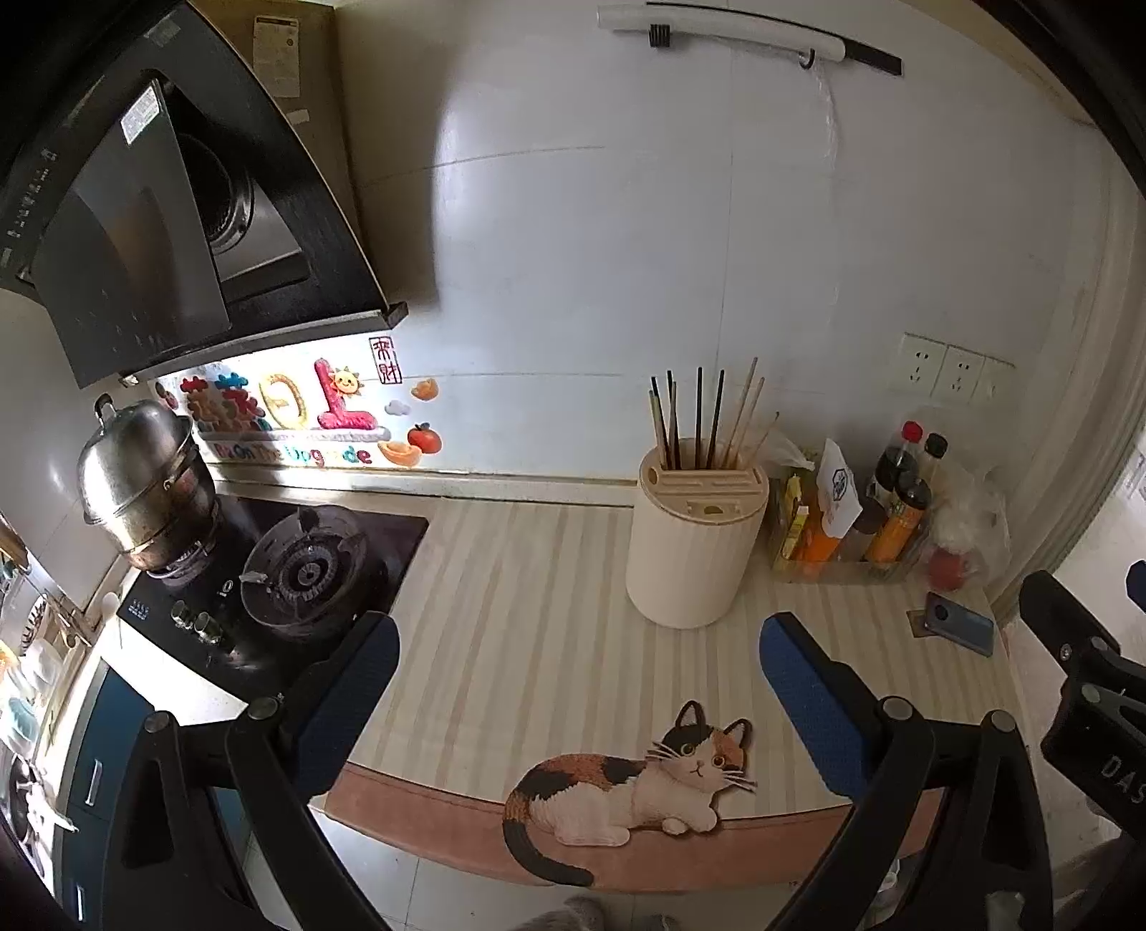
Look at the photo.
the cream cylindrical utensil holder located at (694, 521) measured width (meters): 0.133
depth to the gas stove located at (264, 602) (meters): 0.522
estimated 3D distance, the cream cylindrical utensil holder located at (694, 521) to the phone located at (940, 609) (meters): 0.486
